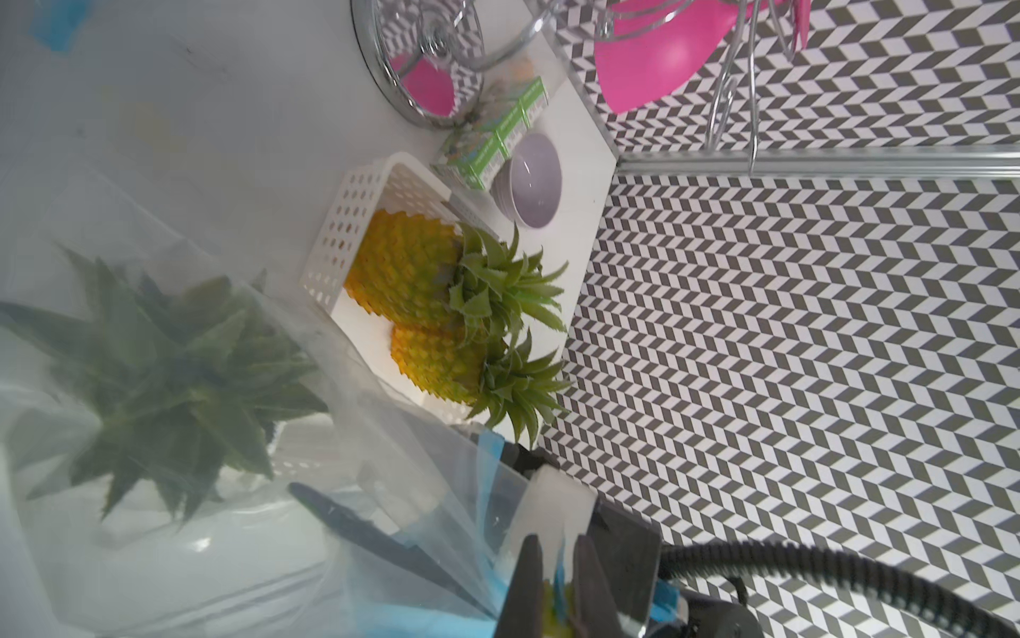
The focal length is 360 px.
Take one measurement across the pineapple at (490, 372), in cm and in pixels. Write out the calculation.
Physical span ≈ 19.1 cm
Endpoints: (393, 334), (553, 397)
Span in pixels = √((553 − 393)² + (397 − 334)²) = 172 px
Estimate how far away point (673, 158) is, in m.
0.709
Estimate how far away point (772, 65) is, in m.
0.482
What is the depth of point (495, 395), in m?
0.352
